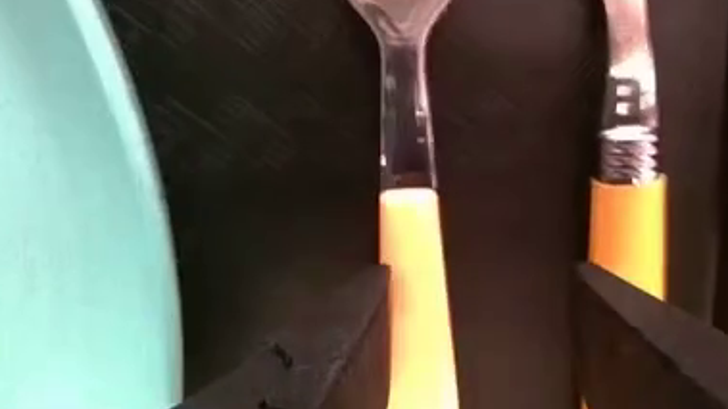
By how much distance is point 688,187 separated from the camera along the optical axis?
118mm

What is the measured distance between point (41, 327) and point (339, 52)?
0.264ft

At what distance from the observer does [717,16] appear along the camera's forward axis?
0.354 ft

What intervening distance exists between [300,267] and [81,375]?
49 millimetres

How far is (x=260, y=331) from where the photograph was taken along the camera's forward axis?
0.443 feet

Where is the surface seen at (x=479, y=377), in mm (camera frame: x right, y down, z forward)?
(26, 38, 137)

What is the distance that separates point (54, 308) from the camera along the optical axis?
0.424ft

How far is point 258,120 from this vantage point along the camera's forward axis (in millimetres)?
119

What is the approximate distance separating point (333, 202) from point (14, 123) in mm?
59

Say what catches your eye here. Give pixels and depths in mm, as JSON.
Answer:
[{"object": "fork", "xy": [413, 85], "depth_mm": 113}]

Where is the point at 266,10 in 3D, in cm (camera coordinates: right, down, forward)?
(-1.7, -3.5, 11.3)

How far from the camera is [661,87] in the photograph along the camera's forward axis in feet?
0.37

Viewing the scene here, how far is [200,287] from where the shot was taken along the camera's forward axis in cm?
13.2

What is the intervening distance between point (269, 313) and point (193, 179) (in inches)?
1.26

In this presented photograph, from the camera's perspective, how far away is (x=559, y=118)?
0.12m
